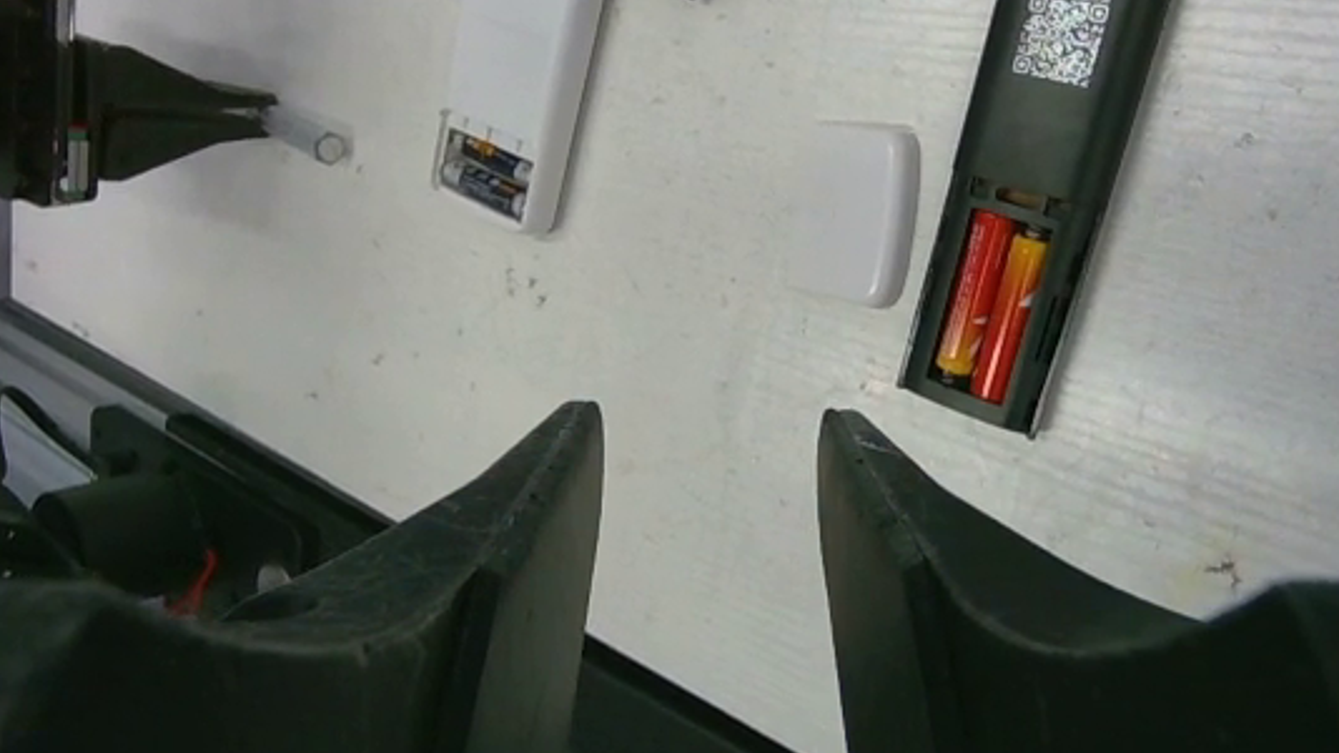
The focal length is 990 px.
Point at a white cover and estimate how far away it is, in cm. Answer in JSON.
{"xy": [856, 209], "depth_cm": 27.5}
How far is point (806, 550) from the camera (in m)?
0.300
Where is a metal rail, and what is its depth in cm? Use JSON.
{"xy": [78, 397], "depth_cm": 56.3}
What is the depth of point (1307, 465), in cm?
22.2
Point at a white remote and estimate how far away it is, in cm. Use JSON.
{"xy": [530, 21], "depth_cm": 32.1}
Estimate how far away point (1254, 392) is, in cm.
22.7
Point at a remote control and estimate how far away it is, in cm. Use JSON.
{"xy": [1094, 8], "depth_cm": 22.5}
